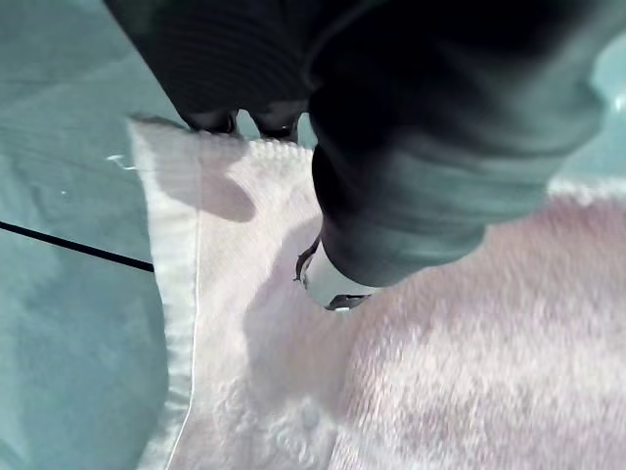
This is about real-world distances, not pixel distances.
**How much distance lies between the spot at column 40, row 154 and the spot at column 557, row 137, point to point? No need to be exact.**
31 centimetres or so.

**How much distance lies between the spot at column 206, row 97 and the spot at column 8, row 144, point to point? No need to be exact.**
24 centimetres or so.

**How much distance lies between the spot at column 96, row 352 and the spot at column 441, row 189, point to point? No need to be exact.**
23 centimetres or so.

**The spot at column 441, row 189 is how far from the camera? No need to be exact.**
Depth: 6 centimetres.

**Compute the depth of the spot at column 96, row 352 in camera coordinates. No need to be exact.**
Looks like 19 centimetres.

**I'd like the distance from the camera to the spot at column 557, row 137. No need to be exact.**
Roughly 5 centimetres from the viewpoint.

